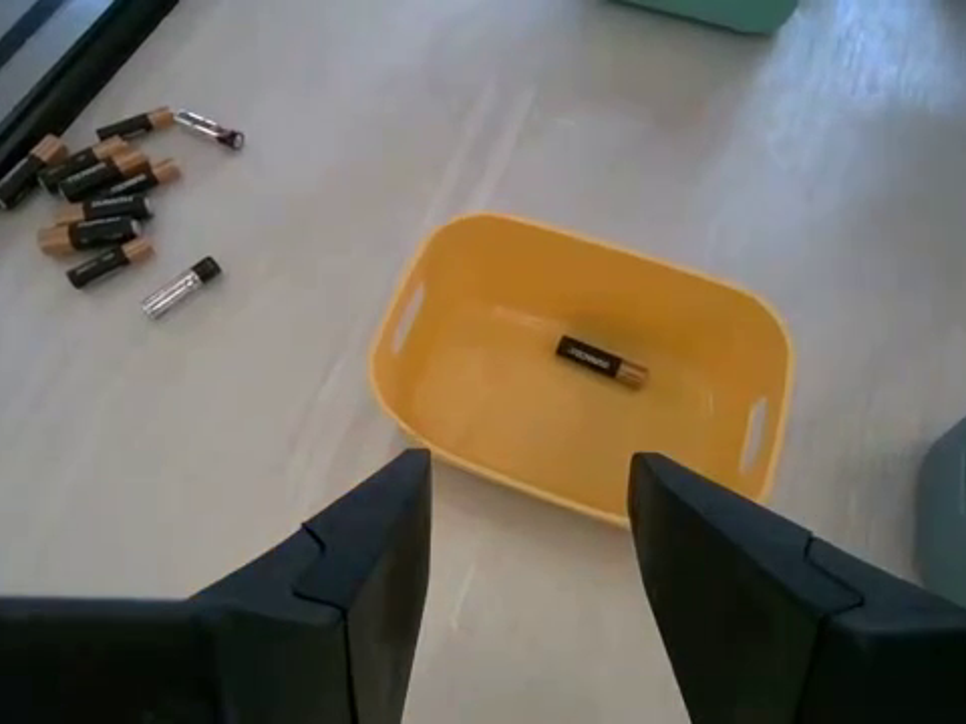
Prompt: Width of the small orange plastic tray please. Use a full sentence.
Response: The span of the small orange plastic tray from edge to edge is 111 mm.

Prompt: What's the end-to-end length of the small orange plastic tray? Use a full sentence.
Response: The longest visible dimension of the small orange plastic tray is 157 mm.

